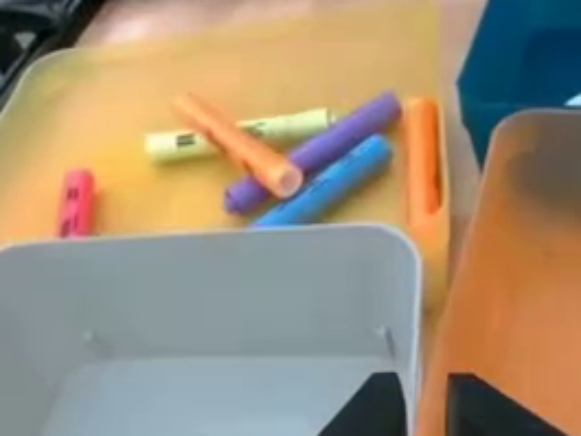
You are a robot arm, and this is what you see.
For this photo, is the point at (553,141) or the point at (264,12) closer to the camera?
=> The point at (553,141)
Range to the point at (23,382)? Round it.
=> Approximately 31 cm
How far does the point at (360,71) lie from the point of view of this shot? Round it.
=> Approximately 43 cm
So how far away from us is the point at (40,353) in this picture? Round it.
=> Approximately 32 cm
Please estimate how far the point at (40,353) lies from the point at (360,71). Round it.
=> Approximately 24 cm
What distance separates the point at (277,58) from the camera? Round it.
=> Approximately 44 cm
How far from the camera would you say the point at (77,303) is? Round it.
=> Approximately 32 cm
